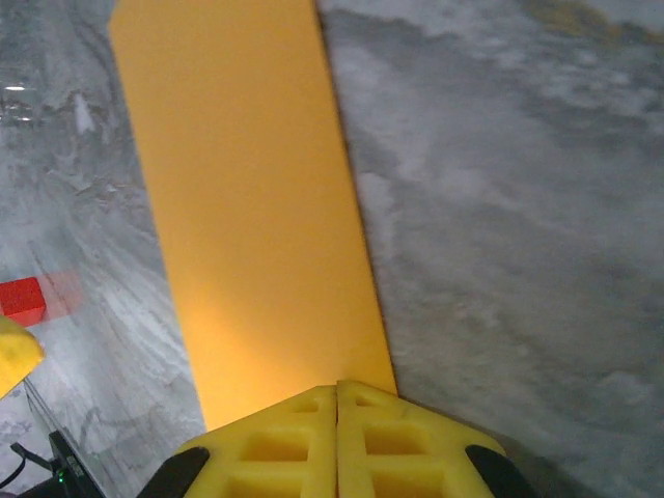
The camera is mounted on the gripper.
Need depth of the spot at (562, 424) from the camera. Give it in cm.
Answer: 6.2
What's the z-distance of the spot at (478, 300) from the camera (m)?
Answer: 0.068
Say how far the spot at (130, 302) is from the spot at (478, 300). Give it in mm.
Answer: 176
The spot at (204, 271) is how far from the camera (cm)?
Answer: 13.2
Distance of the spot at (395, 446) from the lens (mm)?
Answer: 73
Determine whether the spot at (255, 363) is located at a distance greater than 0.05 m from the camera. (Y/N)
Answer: Y
